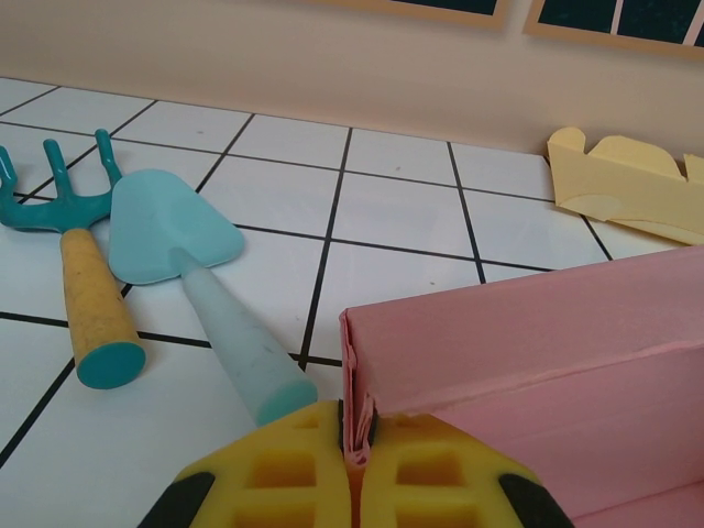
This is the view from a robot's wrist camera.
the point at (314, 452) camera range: 7.0cm
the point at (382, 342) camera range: 8.9cm
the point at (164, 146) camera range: 36.1cm
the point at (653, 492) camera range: 16.2cm
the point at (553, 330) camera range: 9.1cm
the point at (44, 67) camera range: 46.7cm
